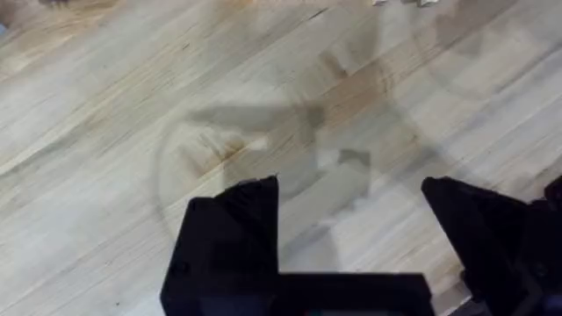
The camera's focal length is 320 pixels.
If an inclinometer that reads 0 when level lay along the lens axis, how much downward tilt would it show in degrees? 84 degrees
